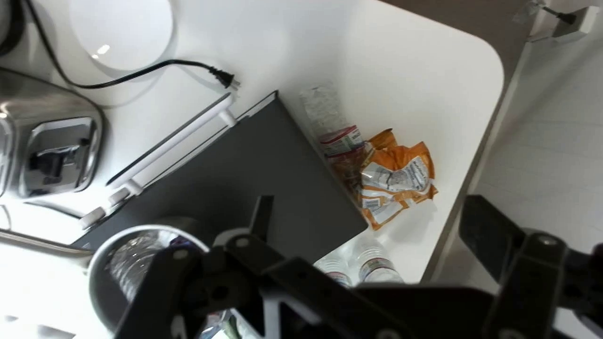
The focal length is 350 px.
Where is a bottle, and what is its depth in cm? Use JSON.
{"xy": [369, 259], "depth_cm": 55.8}
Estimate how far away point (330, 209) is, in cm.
43.6
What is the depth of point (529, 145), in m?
1.128
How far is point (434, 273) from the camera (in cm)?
143.6
